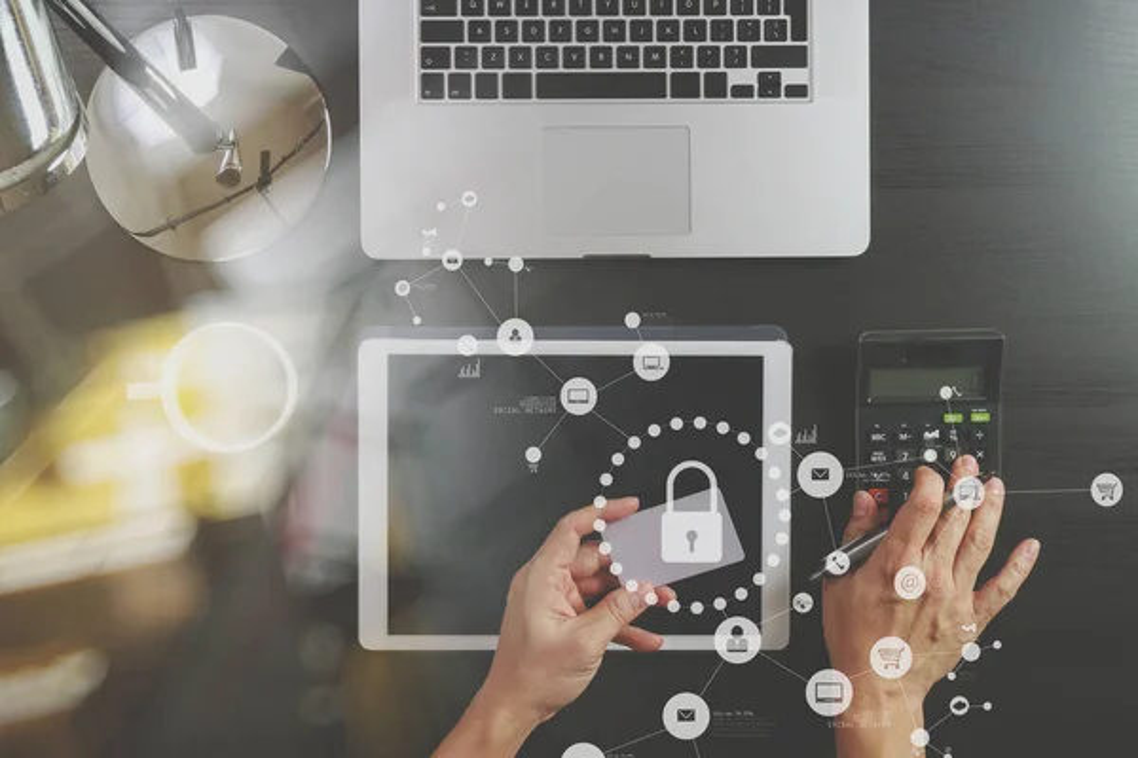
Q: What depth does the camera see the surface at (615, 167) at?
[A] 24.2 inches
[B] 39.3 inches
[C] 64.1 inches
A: B
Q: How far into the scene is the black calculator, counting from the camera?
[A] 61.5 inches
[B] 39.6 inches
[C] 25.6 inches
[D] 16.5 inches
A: B
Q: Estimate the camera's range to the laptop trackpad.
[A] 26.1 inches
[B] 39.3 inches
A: B
